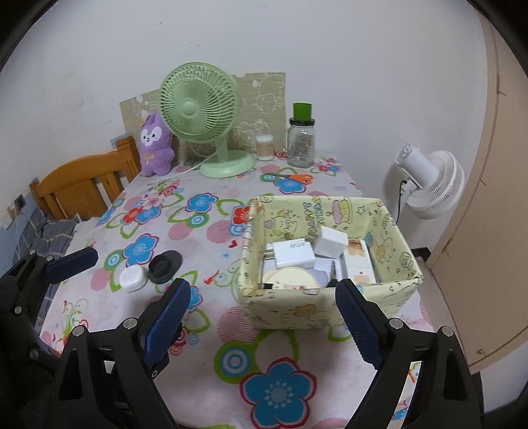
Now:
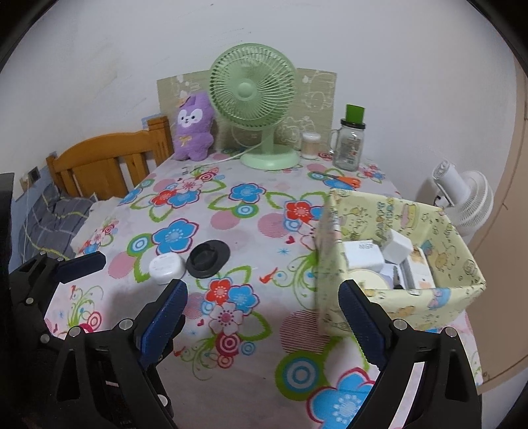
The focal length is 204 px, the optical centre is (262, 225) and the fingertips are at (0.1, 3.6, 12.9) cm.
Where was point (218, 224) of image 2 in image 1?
[174, 235]
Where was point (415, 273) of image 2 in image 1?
[352, 266]
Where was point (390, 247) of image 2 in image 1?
[321, 243]
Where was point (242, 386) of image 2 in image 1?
[188, 370]
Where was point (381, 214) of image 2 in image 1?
[310, 213]
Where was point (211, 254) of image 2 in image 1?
[166, 263]
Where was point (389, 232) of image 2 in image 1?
[320, 229]
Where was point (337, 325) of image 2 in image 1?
[256, 319]
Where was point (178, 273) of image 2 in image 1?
[141, 281]
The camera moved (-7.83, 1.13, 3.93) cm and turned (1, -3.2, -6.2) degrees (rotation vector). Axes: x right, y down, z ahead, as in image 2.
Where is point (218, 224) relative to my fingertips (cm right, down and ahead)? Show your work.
Same point in image 1: (174, 235)
Lens distortion: too large to triangulate
Depth by eye: about 34.7 cm
Right of the camera: about -7.6 cm
Down from the camera: about -0.3 cm
From the fingertips = (right, down, depth) - fingertips = (-7.6, -0.3, 34.7) - (0.1, 3.6, 12.9) = (-7.7, -3.9, 21.8) cm
Between the fingers? no
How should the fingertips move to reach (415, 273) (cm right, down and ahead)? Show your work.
Same point in image 1: (352, 266)
Lens distortion: too large to triangulate
Depth by eye: about 21.8 cm
Right of the camera: about 21.3 cm
Down from the camera: about 6.6 cm
From the fingertips = (right, down, depth) - fingertips = (21.3, 6.6, 21.8) - (0.1, 3.6, 12.9) = (21.2, 3.0, 8.9) cm
Between the fingers? no
